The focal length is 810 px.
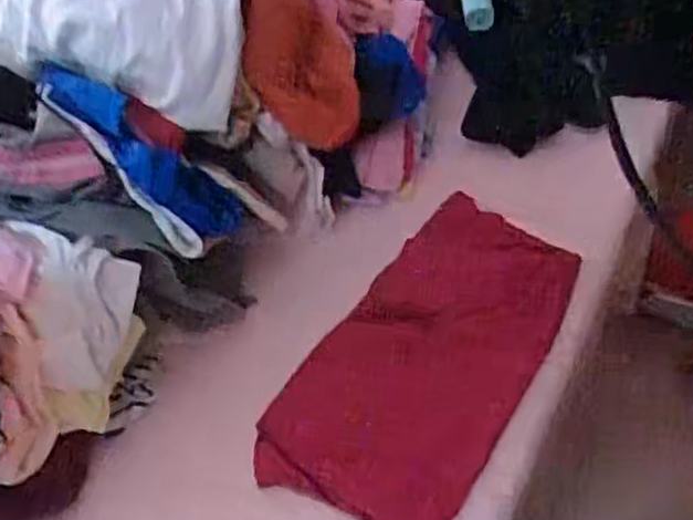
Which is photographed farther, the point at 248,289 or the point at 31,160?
the point at 248,289

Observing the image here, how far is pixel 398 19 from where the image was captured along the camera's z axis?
990 mm

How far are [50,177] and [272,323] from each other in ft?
0.888

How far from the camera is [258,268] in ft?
2.732

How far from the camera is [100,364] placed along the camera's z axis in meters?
0.704

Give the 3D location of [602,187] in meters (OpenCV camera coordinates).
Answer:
(0.295, -0.083, 0.949)

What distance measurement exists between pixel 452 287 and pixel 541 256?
0.107 meters

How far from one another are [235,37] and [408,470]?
444 millimetres

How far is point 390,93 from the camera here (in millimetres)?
955

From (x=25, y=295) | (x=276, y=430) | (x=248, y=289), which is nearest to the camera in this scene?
(x=25, y=295)

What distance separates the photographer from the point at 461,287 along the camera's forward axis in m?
0.855

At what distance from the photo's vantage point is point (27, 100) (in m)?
0.791

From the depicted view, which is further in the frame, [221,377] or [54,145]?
[221,377]

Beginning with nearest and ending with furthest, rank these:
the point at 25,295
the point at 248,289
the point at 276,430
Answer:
1. the point at 25,295
2. the point at 276,430
3. the point at 248,289

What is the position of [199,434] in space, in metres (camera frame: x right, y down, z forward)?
(-0.145, 0.172, 0.790)

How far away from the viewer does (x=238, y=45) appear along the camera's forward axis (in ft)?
2.593

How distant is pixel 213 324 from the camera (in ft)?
2.689

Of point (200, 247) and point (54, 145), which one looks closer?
point (54, 145)

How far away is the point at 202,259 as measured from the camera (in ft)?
2.585

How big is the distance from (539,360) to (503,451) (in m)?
0.110

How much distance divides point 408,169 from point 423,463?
0.354 m

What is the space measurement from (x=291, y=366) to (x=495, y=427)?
219 mm

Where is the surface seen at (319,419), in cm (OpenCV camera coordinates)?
(-2.5, 15.3, 77.1)
